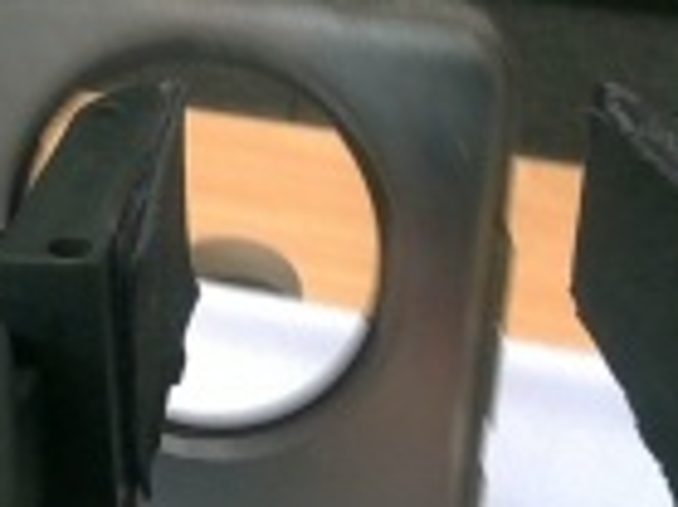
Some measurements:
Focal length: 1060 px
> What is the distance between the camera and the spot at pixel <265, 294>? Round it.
29 cm
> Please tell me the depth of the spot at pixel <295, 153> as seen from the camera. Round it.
36 cm
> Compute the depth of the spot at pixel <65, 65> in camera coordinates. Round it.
13 cm
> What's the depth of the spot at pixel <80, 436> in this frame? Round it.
8 cm
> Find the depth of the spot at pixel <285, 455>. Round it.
14 cm
